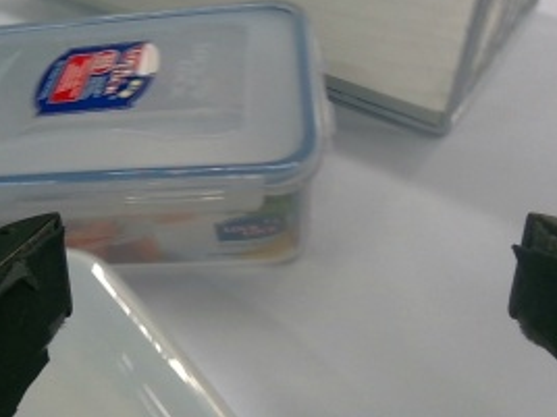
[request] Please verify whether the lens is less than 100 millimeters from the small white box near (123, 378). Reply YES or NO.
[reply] NO
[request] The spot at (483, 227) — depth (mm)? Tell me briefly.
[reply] 219 millimeters.
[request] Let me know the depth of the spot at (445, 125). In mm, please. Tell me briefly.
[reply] Somewhere near 253 millimeters.
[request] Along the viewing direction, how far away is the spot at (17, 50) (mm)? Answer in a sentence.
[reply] It's about 217 millimeters away.
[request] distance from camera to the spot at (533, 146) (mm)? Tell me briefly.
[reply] Maybe 249 millimeters.
